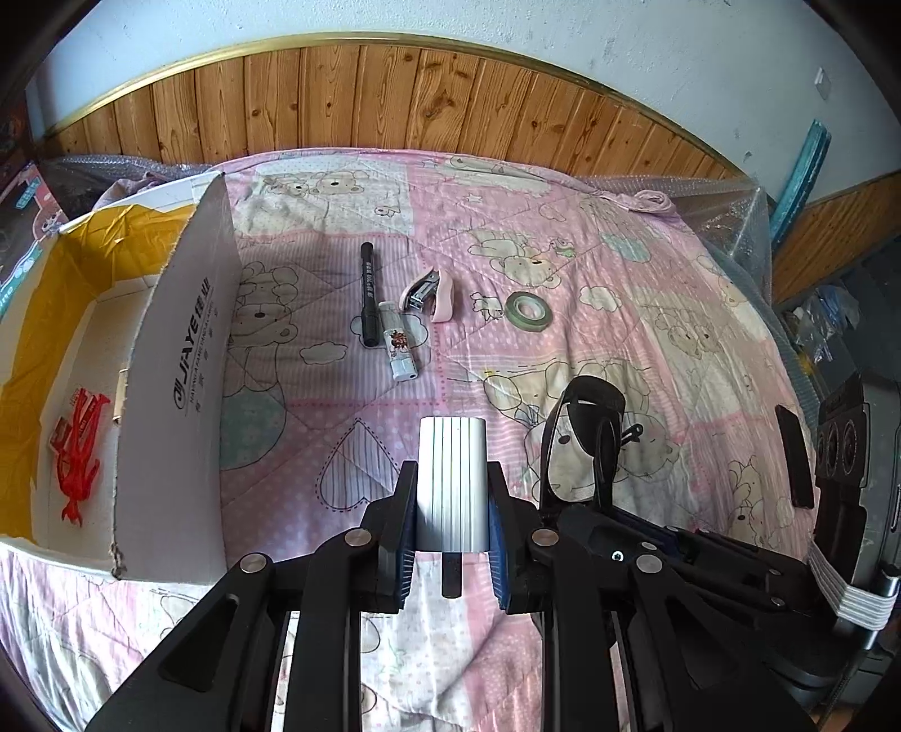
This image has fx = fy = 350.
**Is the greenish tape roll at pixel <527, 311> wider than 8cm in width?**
no

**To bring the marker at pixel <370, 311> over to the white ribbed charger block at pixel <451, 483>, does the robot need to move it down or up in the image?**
down

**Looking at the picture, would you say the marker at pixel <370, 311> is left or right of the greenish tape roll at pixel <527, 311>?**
left

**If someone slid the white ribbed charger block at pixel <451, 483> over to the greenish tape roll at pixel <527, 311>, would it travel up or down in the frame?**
up

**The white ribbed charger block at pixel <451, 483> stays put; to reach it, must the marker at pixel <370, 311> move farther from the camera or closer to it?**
closer

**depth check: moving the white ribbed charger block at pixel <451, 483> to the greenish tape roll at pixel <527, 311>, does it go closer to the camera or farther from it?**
farther

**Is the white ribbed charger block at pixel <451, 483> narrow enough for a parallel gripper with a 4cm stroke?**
yes

